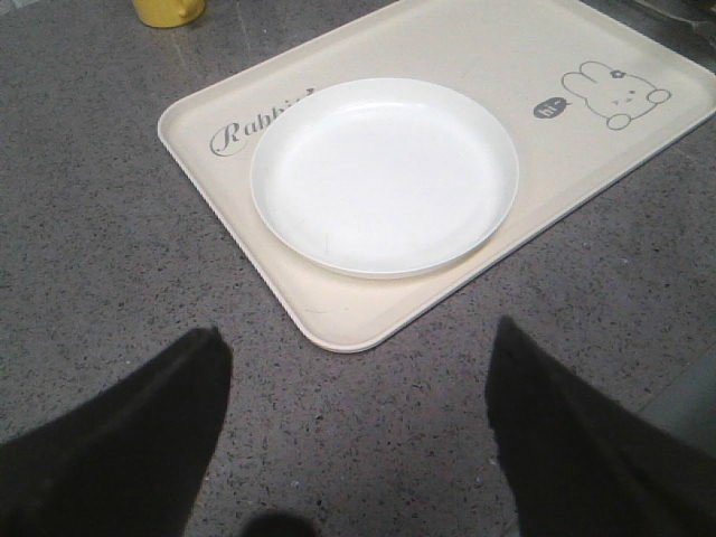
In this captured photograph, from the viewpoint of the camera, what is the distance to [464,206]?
1.216 feet

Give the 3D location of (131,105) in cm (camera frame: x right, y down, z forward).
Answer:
(-18.9, -11.5, 46.0)

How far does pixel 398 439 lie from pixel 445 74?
30.3 centimetres

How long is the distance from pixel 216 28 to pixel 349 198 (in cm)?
25.7

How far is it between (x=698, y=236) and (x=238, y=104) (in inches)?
13.69

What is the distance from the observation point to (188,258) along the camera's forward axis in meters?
0.363

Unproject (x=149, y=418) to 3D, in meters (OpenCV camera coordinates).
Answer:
(-0.032, 0.027, 0.084)

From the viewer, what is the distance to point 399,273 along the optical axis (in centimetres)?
32.8

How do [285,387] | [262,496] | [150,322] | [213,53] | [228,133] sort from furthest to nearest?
[213,53], [228,133], [150,322], [285,387], [262,496]

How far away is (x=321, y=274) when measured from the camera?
347 millimetres

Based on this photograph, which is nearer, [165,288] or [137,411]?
[137,411]

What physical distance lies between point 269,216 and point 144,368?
0.893 ft

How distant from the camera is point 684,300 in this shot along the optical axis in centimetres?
32.7

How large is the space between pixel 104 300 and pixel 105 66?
0.252 m

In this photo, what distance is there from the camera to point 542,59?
0.465 m

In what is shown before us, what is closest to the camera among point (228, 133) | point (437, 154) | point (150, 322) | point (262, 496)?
point (262, 496)

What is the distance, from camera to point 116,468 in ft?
0.247

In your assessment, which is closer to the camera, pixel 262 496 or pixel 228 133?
pixel 262 496

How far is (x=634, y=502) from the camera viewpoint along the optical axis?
0.067m

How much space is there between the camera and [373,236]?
360mm

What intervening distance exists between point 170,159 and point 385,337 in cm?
22.5

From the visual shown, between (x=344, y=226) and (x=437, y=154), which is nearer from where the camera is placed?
(x=344, y=226)

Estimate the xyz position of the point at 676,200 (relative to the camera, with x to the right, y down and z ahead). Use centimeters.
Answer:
(21.3, -2.9, 37.1)
